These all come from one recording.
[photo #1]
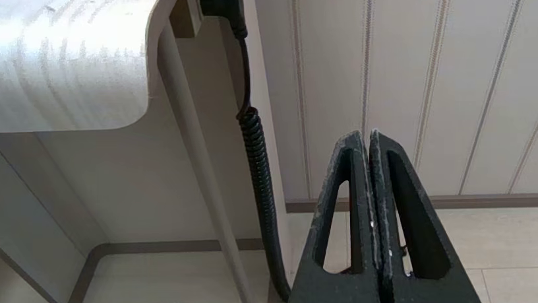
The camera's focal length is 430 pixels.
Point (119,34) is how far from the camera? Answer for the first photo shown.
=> Approximately 11.8 inches.
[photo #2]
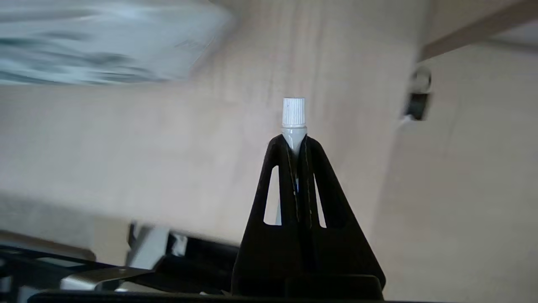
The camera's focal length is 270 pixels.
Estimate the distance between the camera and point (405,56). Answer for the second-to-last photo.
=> Approximately 30.6 inches.
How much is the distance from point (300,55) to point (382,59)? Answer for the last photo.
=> Approximately 2.3 inches.
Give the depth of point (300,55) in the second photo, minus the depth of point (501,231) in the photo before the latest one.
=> -32.8 inches.
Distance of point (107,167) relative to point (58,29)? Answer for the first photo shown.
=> Approximately 26.5 inches.
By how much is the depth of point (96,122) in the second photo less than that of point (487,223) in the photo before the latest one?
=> 32.3 inches.
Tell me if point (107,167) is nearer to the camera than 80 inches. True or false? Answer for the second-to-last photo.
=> True.
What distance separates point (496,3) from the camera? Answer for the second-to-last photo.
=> Approximately 26.7 inches.
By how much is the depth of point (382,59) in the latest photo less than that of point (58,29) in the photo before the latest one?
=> 4.8 inches.
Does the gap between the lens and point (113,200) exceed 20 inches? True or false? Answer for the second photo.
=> False.
